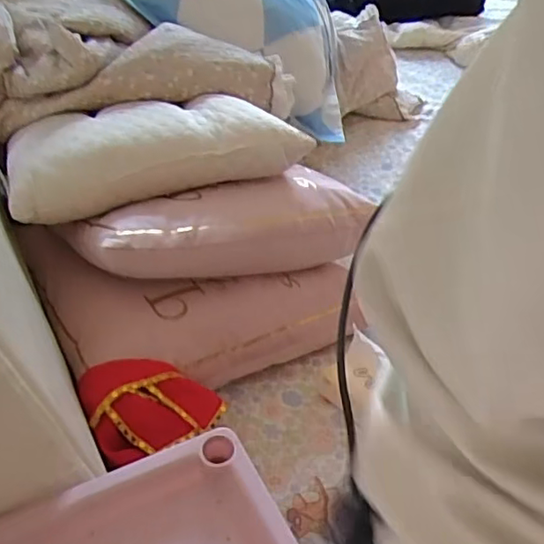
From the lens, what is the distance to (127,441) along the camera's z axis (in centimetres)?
60.9

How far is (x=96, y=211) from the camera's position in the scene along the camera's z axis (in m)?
0.688

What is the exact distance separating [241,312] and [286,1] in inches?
20.47

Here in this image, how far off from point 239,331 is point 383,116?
71.6 cm

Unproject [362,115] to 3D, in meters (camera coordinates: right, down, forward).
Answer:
(0.183, -0.314, 1.228)

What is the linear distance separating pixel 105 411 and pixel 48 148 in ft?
0.969

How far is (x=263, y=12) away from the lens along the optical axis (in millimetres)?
924

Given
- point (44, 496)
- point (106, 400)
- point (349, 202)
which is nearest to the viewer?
point (44, 496)

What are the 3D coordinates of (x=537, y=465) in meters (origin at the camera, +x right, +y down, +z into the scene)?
(0.113, 0.082, 0.257)

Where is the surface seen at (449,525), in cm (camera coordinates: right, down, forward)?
(7.8, 11.2, 26.6)

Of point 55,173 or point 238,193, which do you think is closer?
point 55,173

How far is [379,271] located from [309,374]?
20.37 inches

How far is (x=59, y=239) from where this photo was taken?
0.764 m

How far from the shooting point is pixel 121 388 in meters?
0.611

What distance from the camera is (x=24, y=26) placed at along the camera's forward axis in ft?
2.799

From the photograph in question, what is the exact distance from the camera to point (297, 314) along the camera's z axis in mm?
752

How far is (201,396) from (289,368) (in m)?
0.152

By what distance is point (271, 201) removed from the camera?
29.68 inches

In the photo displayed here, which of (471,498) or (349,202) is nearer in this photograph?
(471,498)

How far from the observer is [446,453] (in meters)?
0.268

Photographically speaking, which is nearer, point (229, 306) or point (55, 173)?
point (55, 173)

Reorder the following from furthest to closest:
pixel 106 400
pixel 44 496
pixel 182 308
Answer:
pixel 182 308, pixel 106 400, pixel 44 496

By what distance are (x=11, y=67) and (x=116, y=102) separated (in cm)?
15.5
